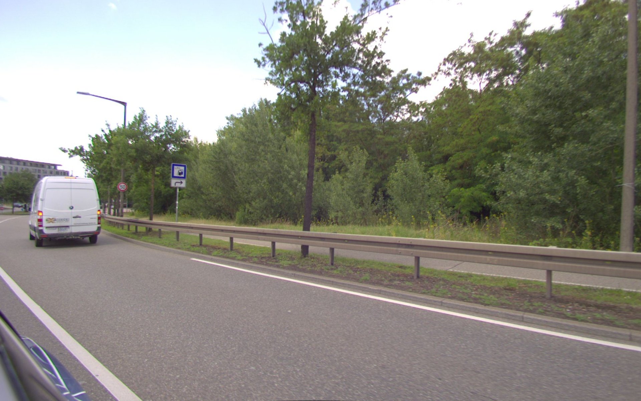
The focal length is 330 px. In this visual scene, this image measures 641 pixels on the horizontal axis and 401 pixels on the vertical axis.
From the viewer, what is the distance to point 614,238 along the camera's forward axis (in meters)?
8.76

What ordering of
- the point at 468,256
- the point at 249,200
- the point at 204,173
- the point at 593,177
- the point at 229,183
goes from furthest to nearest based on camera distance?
the point at 229,183 → the point at 204,173 → the point at 249,200 → the point at 593,177 → the point at 468,256

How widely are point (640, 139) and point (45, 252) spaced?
17.2m

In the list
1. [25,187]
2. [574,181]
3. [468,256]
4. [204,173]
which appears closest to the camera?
[468,256]

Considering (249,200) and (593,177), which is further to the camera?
(249,200)

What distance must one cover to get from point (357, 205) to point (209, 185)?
40.0ft

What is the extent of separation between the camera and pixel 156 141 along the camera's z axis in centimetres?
1677

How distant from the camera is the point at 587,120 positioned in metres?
9.77

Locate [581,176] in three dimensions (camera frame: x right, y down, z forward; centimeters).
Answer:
(771, -63, 966)

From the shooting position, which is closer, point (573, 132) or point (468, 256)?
point (468, 256)

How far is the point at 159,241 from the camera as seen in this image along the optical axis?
44.8 feet

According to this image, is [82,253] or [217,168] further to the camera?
[217,168]

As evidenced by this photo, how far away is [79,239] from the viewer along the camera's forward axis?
11340mm

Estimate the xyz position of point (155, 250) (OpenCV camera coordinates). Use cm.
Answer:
(-556, 172, 1160)

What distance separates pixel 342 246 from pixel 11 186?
84.7 m

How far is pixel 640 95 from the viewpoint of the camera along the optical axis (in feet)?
22.3

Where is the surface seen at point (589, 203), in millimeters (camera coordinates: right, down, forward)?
(7563, 116, 9209)

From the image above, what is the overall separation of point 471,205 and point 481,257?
1408 cm

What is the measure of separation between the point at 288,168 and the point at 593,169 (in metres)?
12.8

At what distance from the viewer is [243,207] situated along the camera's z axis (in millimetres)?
22050

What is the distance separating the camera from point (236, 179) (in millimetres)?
22283

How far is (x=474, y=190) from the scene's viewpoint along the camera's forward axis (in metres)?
17.9

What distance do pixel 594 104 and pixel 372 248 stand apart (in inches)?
291
